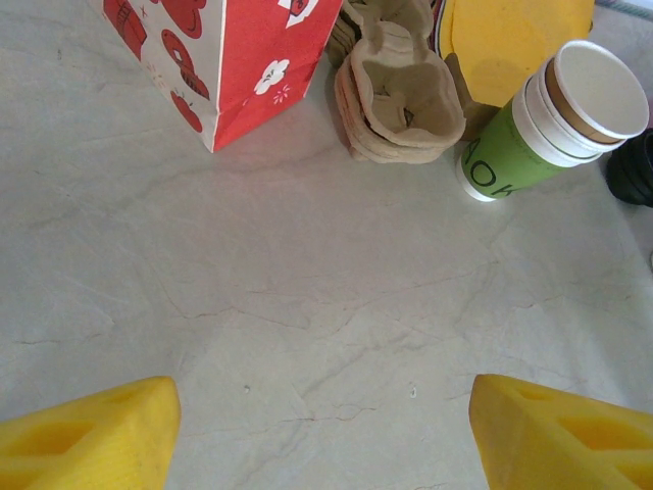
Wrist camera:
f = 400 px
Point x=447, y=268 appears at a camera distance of 37.7 centimetres.
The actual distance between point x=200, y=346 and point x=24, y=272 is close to 12.9 centimetres.
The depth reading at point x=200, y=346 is 29.0 centimetres.
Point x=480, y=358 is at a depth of 35.8 centimetres.
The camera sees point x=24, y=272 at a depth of 27.0 centimetres.
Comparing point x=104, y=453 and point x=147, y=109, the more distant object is point x=147, y=109.
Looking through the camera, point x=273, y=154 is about 35.8 centimetres away.
